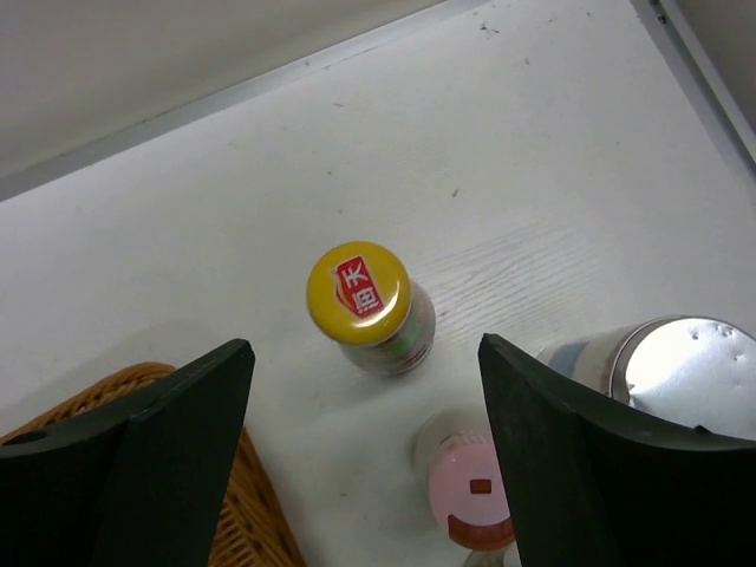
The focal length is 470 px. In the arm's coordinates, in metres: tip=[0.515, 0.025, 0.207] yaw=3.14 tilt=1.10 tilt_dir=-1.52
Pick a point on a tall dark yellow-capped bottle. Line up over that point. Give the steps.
Tall dark yellow-capped bottle: pixel (360, 301)
Spot straight below the gripper: (364, 347)
Gap right in the image ~ 0.002 m
Gap up in the image ~ 0.011 m
Image right, in the arm's axes = (cos(yaw), sin(yaw)) = (cos(3.14), sin(3.14)) = (-1.000, 0.002)
Image up, in the arm's axes = (-sin(yaw), cos(yaw)) = (-0.002, -1.000)
Move = gap right * image right + gap up * image up = 0.002 * (-1.000, 0.002) + 0.011 * (-0.002, -1.000) = (-0.002, -0.011) m
Target = tip + move = (0.515, 0.025) + (-0.002, -0.011) = (0.513, 0.014) m
Length of the move = sqrt((-0.002)**2 + (-0.011)**2) = 0.011 m
Lined up before the move (within 0.02 m)? 0.011 < 0.02, so yes
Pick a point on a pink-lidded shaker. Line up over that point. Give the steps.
Pink-lidded shaker: pixel (470, 490)
Spot straight below the gripper: (364, 347)
Gap right in the image ~ 0.036 m
Gap up in the image ~ -0.057 m
Image right, in the arm's axes = (cos(yaw), sin(yaw)) = (cos(3.14), sin(3.14)) = (-1.000, 0.002)
Image up, in the arm's axes = (-sin(yaw), cos(yaw)) = (-0.002, -1.000)
Move = gap right * image right + gap up * image up = 0.036 * (-1.000, 0.002) + (-0.057) * (-0.002, -1.000) = (-0.036, 0.057) m
Target = tip + move = (0.515, 0.025) + (-0.036, 0.057) = (0.479, 0.082) m
Length of the move = sqrt((-0.036)**2 + 0.057**2) = 0.067 m
Lined up before the move (within 0.02 m)? 0.067 >= 0.02, so no
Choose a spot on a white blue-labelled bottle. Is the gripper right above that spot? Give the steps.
White blue-labelled bottle: pixel (679, 366)
Spot straight below the gripper: (364, 347)
Gap right in the image ~ 0.112 m
Gap up in the image ~ -0.007 m
Image right, in the arm's axes = (cos(yaw), sin(yaw)) = (cos(3.14), sin(3.14)) = (-1.000, 0.002)
Image up, in the arm's axes = (-sin(yaw), cos(yaw)) = (-0.002, -1.000)
Move = gap right * image right + gap up * image up = 0.112 * (-1.000, 0.002) + (-0.007) * (-0.002, -1.000) = (-0.112, 0.007) m
Target = tip + move = (0.515, 0.025) + (-0.112, 0.007) = (0.403, 0.032) m
Length of the move = sqrt((-0.112)**2 + 0.007**2) = 0.112 m
Lined up (within 0.02 m)? 0.112 >= 0.02, so no
